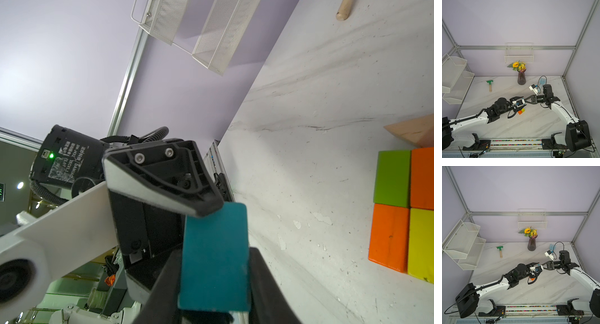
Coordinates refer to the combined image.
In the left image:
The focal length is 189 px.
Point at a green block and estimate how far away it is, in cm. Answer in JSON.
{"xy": [391, 178], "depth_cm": 21.4}
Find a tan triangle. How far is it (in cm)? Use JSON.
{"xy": [425, 130], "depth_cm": 20.1}
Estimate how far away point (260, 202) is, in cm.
43.8
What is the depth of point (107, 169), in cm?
11.9
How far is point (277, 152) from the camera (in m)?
0.443
